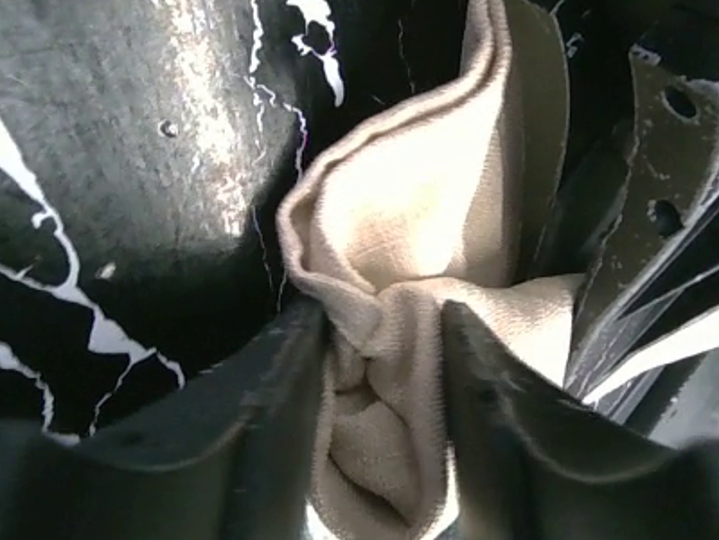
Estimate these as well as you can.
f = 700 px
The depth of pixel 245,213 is 0.136 m.
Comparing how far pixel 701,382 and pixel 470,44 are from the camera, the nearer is pixel 470,44.
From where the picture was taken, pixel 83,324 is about 0.118 m away.
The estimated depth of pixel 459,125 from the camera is 0.155 m.
